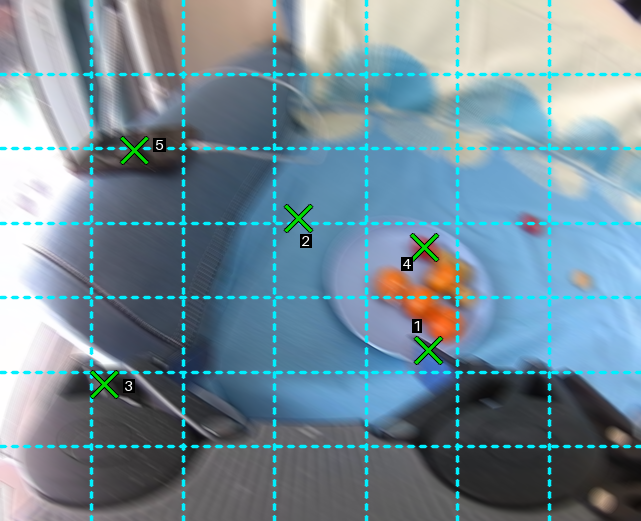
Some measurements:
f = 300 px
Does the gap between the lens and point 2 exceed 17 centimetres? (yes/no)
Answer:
Yes.
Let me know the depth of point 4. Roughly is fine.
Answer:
35 centimetres or so.
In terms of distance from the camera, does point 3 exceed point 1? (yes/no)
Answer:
No.
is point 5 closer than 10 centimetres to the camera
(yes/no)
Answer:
No.
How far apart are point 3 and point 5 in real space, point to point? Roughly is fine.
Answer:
roughly 29 centimetres
